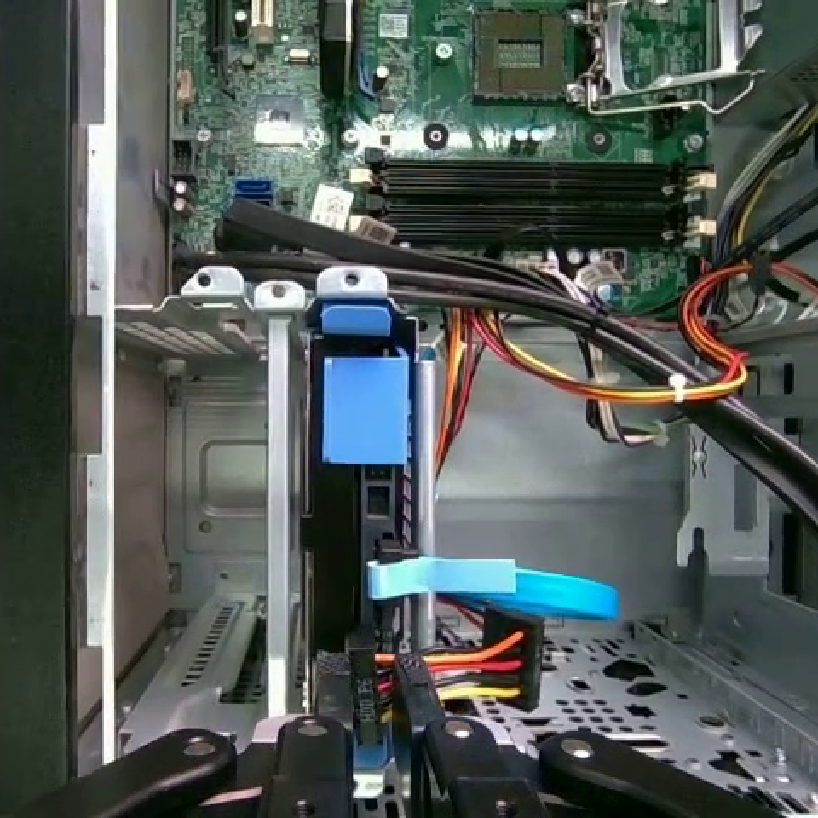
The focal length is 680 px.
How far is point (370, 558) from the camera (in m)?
0.169
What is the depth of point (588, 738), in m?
0.110
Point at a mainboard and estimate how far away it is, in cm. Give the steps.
Pixel: (462, 84)
Opposite edges: (175, 94), (684, 167)
Size in pixels = √((684 − 175)² + (167 − 94)²) = 514 px
True size ≈ 22.8 cm
Depth = focal length × true size ÷ size in pixels = 680 × 22.8 ÷ 514 = 30.2 cm
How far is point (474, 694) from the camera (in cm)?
16.4
